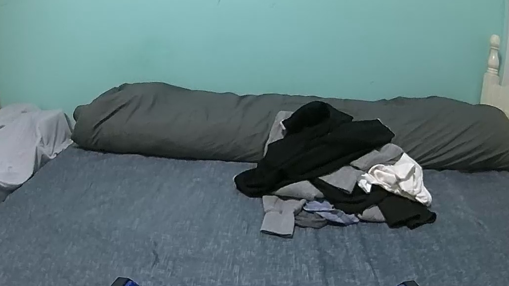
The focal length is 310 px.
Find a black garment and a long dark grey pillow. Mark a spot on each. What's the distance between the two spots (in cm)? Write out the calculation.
Black garment: pixel (323, 137), depth ≈ 83.4 cm
Long dark grey pillow: pixel (159, 119), depth ≈ 99.6 cm
Difference in the image plane ≈ 54.3 cm
Depth difference = 99.6 - 83.4 = 16.2 cm
Total distance = √(difference in the image plane² + depth difference²) = √(54.3² + 16.2²) = 56.7 cm
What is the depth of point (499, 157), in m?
0.931
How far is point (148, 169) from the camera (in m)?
0.947
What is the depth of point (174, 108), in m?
1.034
